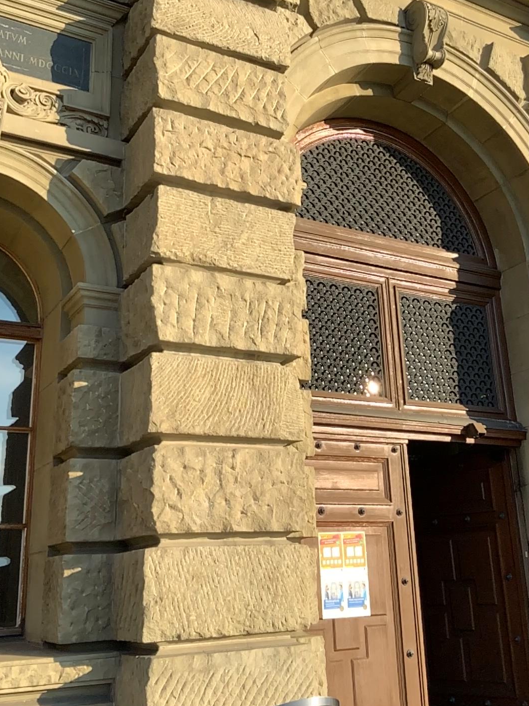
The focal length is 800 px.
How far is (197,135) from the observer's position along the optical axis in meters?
4.86

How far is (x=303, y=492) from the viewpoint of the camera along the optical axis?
453 centimetres

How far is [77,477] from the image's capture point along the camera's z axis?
14.9ft

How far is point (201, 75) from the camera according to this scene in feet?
16.2

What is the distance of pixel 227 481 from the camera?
4.39 metres

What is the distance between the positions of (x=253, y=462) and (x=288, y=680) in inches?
44.8

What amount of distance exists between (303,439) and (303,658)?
3.80 feet

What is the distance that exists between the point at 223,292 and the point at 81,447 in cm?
120

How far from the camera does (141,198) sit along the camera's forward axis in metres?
4.76

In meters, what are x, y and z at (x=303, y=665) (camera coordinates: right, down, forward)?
(0.21, 1.65, 4.32)

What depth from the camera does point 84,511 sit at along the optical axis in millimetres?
4461

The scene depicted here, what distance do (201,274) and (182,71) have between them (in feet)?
4.32

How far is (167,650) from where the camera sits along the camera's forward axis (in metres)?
3.96

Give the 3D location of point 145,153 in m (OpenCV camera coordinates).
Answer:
(-0.71, -1.19, 4.76)

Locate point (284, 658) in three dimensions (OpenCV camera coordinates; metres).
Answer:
(0.11, 1.60, 4.28)

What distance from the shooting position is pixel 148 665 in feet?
12.9

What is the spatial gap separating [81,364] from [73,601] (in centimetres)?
135

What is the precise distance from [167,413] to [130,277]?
33.8 inches
